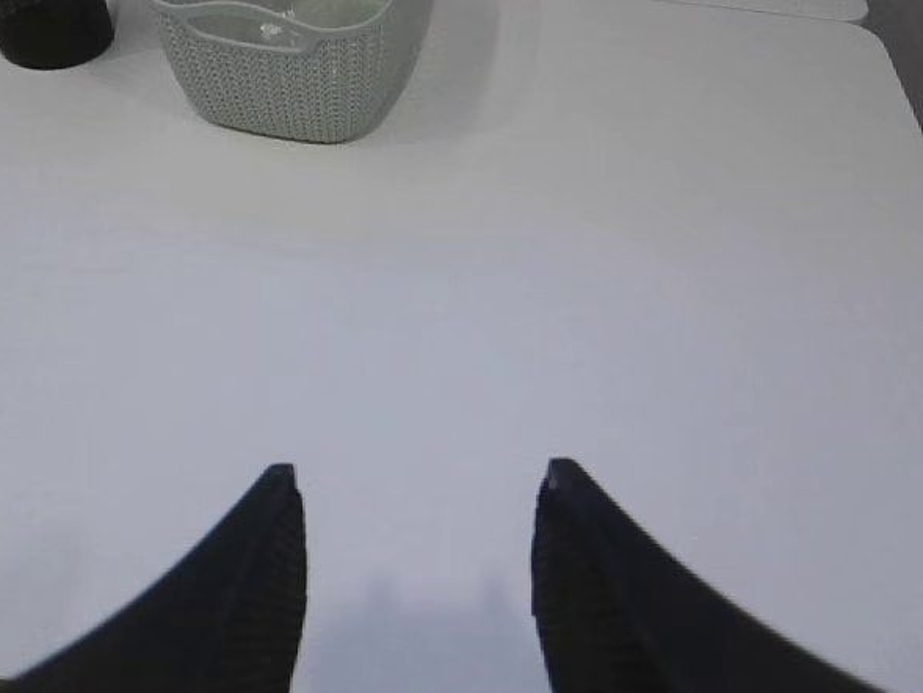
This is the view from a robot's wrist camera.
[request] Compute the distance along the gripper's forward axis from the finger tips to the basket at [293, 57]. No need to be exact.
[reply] 37 cm
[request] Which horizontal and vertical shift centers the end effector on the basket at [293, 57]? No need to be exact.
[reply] 6 cm to the left / 3 cm up
